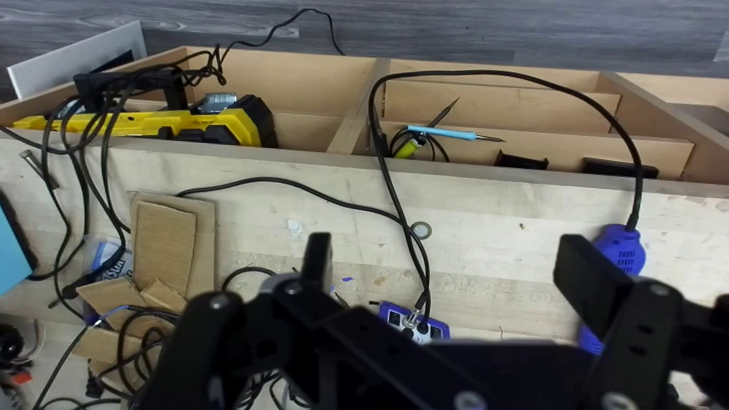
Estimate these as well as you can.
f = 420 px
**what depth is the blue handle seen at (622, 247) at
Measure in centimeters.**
About 44.9 cm.

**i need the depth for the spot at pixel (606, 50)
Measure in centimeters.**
About 123.6 cm.

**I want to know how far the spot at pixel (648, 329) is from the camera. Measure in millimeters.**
About 93 mm.

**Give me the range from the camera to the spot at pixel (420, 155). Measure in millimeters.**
The camera is 778 mm from the spot at pixel (420, 155).

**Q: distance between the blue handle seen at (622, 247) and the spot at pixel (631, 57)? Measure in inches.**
Just about 41.5 in.

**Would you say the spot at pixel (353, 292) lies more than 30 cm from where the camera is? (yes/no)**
yes

